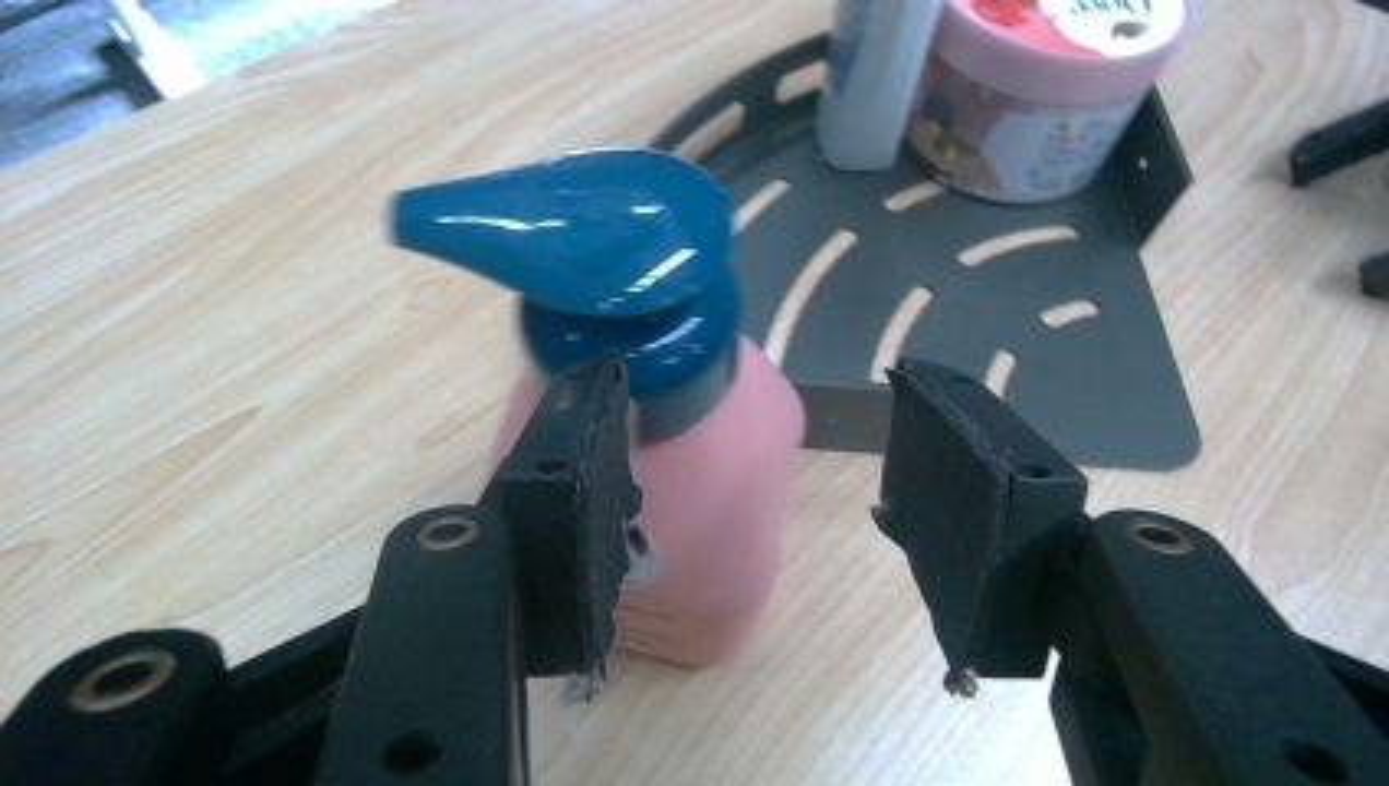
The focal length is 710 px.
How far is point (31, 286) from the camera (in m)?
0.281
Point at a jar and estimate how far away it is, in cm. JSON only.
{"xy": [1046, 83], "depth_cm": 25.6}
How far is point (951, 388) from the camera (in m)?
0.096
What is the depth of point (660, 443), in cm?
11.3
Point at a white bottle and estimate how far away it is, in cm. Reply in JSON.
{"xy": [876, 76], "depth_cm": 27.0}
